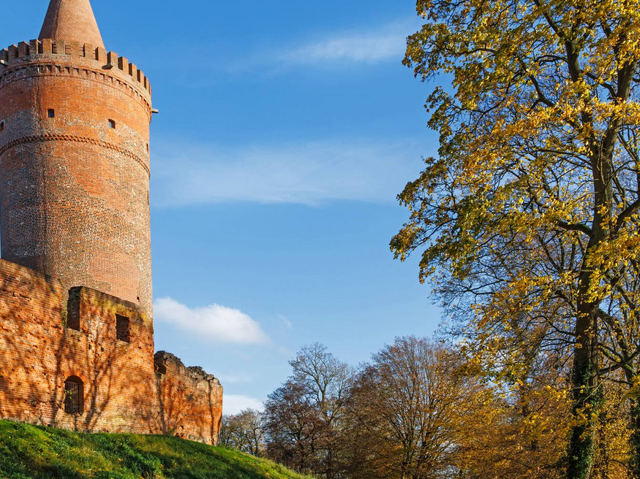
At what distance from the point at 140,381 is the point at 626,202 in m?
13.6

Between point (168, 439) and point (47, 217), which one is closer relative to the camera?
point (168, 439)

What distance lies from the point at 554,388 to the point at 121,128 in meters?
19.3

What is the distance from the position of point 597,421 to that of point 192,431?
47.9 feet

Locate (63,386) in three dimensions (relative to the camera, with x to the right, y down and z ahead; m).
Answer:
(-6.30, 3.61, 18.28)

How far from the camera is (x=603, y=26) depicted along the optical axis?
39.4 ft

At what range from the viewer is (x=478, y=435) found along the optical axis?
75.2 ft

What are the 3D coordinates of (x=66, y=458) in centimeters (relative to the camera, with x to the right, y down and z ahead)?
(-514, 442, 1516)

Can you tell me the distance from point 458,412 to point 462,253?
9.69 metres

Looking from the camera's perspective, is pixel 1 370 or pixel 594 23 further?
pixel 1 370

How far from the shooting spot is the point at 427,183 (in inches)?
516

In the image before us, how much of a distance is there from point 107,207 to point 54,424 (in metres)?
10.0

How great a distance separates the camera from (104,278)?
25.5m

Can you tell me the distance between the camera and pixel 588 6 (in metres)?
11.7

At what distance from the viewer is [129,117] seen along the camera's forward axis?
27583 mm

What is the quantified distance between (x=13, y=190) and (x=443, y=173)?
1787 cm

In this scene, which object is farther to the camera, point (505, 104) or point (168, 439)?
point (168, 439)

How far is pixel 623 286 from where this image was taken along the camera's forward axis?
50.0 feet

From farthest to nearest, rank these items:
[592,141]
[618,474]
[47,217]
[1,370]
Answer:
[47,217] → [618,474] → [1,370] → [592,141]

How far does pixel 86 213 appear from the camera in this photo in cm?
2539

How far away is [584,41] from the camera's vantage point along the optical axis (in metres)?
12.4

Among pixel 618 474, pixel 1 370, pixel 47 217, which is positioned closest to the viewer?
pixel 1 370

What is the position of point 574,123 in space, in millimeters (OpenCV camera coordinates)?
(3946, -1836, 12120)
